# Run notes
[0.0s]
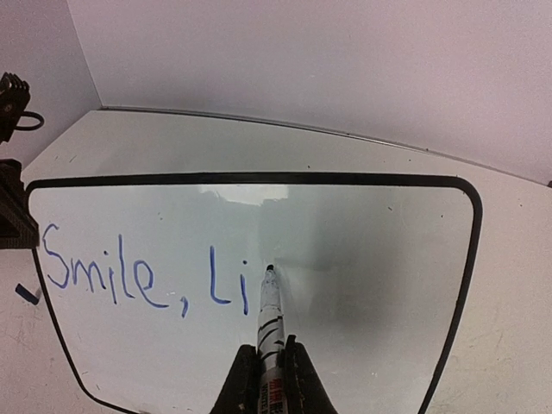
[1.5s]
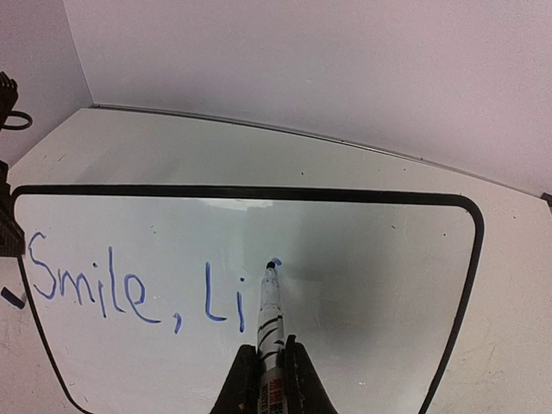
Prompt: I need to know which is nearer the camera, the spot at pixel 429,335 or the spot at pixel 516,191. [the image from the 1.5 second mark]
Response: the spot at pixel 429,335

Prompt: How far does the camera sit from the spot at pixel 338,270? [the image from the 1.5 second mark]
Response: 5.6 in

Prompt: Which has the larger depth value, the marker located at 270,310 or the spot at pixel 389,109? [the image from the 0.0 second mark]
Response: the spot at pixel 389,109

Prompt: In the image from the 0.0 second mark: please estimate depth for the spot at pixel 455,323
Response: 5.5 in

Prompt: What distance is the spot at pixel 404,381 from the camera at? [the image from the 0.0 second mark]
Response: 6.1 in

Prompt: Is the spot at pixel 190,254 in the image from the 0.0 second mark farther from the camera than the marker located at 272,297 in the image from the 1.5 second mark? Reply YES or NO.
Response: YES

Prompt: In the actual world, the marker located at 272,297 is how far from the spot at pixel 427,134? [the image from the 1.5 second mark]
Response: 18.8 in

